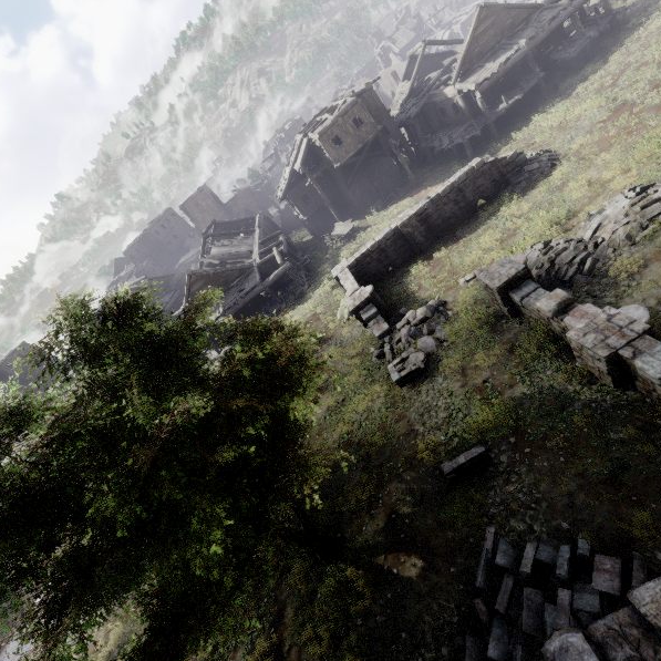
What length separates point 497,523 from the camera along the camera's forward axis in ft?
28.8

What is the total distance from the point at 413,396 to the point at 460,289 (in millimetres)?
6523

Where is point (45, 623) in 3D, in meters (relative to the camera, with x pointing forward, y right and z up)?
(5.68, -4.61, -4.76)

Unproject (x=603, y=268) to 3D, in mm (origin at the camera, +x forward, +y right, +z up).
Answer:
(12696, 9771, 2209)

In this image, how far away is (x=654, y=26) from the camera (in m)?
22.9

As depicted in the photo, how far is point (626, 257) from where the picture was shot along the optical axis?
40.4ft

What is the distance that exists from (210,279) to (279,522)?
72.9 ft

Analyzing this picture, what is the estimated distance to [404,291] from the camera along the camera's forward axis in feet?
66.2

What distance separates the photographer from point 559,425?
31.4ft

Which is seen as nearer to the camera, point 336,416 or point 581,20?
point 336,416

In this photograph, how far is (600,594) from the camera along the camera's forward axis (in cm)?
642

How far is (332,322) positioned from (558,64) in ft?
88.7

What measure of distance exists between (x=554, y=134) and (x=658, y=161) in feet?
35.5

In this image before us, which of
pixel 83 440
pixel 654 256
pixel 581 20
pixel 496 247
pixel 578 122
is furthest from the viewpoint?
pixel 581 20

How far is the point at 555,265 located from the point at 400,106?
32.9 metres

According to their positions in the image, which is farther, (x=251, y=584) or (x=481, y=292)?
(x=481, y=292)

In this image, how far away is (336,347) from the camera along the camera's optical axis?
20.2 m

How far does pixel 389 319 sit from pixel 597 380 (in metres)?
10.2

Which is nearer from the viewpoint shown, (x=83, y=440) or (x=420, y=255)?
(x=83, y=440)

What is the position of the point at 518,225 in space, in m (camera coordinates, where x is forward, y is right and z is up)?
(18.06, 9.56, 5.33)

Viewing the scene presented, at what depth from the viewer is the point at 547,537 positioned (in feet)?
26.1

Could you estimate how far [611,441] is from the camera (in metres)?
8.59

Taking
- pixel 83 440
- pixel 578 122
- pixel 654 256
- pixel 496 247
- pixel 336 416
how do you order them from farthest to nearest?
pixel 578 122 → pixel 496 247 → pixel 336 416 → pixel 654 256 → pixel 83 440
